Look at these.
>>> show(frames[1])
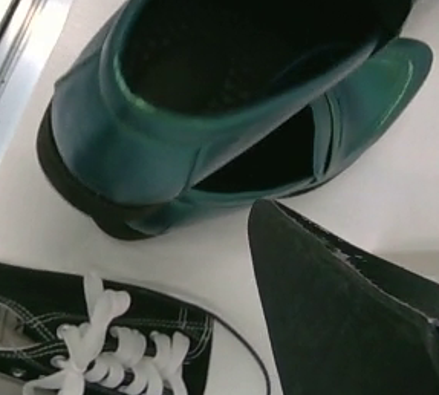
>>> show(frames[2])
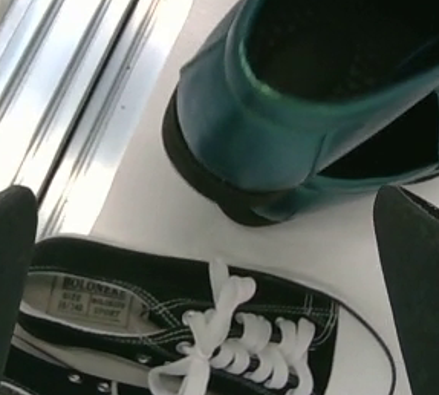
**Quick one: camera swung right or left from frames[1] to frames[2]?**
left

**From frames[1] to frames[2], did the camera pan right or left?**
left

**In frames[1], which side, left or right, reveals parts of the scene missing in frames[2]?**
right

